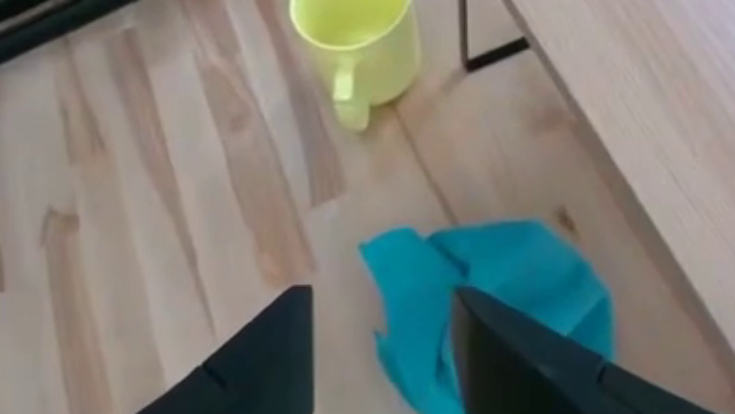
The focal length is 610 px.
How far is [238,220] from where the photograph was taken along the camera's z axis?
47.0cm

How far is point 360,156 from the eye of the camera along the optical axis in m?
0.473

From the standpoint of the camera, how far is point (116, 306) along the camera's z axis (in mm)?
461

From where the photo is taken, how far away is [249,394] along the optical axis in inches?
2.58

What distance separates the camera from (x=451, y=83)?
482mm

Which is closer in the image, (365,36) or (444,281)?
(444,281)

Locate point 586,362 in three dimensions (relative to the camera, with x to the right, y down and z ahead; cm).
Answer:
(2.8, 2.0, 7.8)

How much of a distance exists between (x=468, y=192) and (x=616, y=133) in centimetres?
16.7

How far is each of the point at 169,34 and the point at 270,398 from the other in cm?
55.1

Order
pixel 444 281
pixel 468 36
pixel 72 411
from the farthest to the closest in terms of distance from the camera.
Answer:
pixel 468 36 > pixel 72 411 > pixel 444 281

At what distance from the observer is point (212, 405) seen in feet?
0.207

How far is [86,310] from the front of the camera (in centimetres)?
46.4

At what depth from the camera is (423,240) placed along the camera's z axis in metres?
0.406

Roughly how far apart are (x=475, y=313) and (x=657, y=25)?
26.4cm

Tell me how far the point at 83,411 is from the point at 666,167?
41.1cm

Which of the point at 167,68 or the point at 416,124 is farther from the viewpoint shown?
the point at 167,68

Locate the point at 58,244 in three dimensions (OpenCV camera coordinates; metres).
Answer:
(-0.256, 0.031, 0.491)

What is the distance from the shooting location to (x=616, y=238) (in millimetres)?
414

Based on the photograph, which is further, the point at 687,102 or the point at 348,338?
the point at 348,338

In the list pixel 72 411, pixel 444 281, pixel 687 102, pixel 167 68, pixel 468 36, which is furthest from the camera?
pixel 167 68

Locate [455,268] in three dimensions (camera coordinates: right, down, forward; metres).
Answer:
(0.055, 0.039, 0.389)

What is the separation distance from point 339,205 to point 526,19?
19.9 cm

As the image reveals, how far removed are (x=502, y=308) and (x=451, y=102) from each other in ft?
1.288
